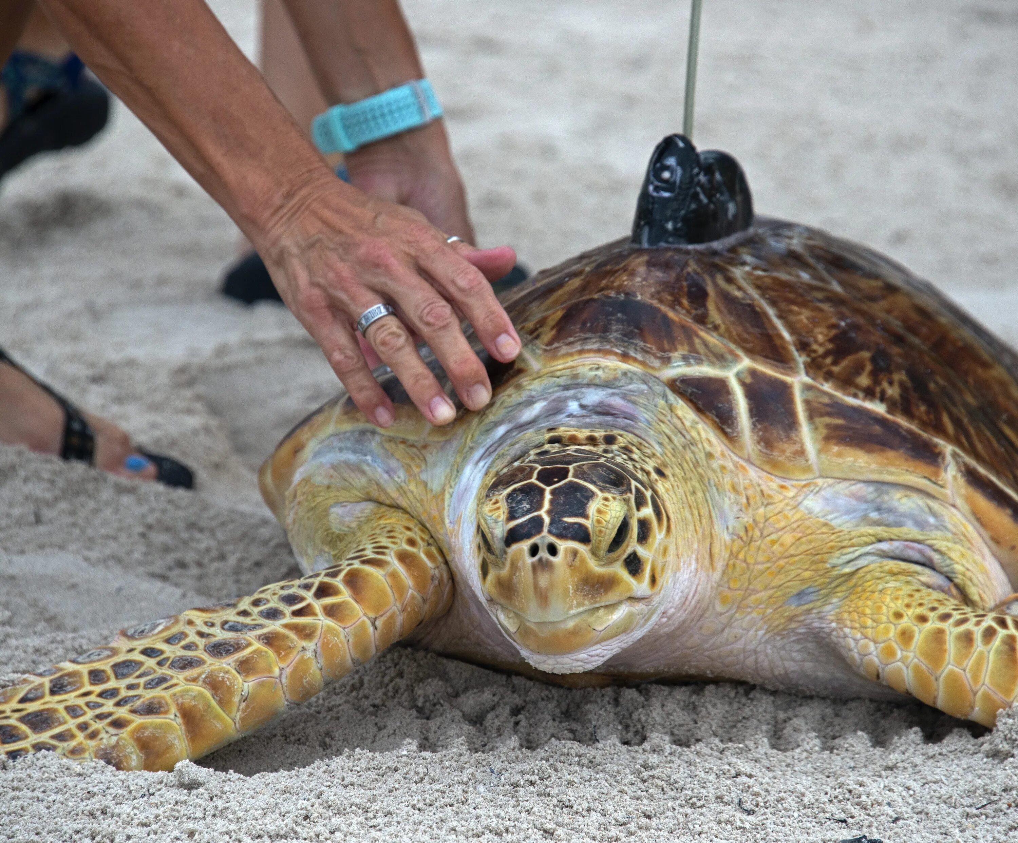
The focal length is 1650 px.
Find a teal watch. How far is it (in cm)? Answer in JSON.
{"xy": [376, 117], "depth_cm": 79.1}
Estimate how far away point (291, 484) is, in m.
0.668
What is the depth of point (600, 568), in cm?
50.7
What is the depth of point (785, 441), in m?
0.587
